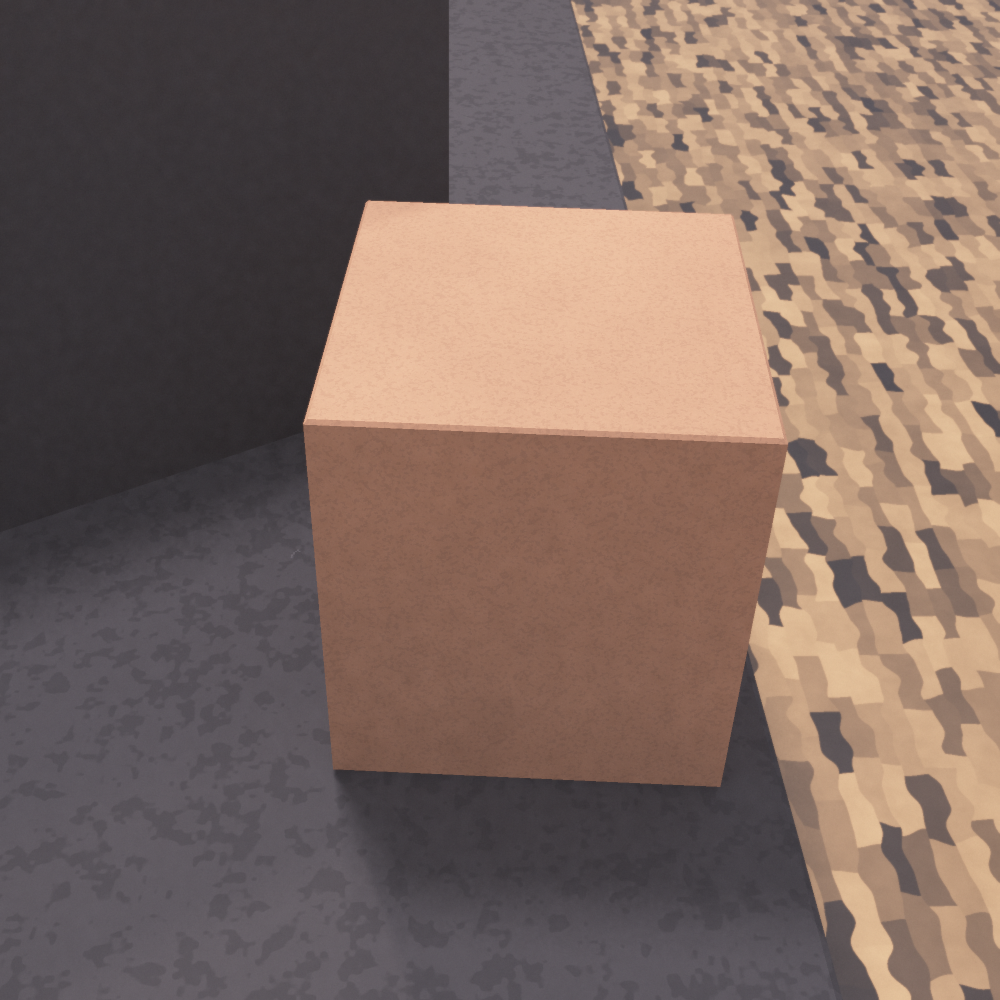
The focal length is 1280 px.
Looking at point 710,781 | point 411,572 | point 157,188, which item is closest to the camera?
point 411,572

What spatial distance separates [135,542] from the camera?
363 mm

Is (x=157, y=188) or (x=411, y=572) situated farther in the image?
(x=157, y=188)

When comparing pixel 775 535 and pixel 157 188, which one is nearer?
pixel 157 188

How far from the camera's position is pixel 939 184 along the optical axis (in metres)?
2.832

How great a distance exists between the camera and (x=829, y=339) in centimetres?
228.9

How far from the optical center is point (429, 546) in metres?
0.256

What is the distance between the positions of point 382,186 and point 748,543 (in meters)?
0.180

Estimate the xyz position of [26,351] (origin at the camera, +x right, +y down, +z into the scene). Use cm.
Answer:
(-12.6, -4.0, 34.1)

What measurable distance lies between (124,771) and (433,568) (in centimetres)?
9.7

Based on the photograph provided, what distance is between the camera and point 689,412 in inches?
9.60

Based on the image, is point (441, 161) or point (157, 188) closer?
point (157, 188)

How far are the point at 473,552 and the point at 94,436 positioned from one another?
15.9 centimetres

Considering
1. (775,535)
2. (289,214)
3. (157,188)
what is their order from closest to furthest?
(157,188), (289,214), (775,535)

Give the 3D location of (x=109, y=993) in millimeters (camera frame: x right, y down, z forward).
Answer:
(-78, 98, 254)

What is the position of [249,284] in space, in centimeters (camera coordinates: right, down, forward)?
(-7.2, -6.2, 36.8)

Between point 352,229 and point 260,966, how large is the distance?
0.692ft

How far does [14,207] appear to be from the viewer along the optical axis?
0.318 meters

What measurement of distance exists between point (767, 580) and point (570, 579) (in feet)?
5.095

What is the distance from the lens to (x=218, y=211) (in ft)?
1.149

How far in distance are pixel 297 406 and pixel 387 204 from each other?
0.344 ft

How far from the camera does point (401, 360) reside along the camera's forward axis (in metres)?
0.256

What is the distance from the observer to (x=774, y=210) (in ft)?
8.880
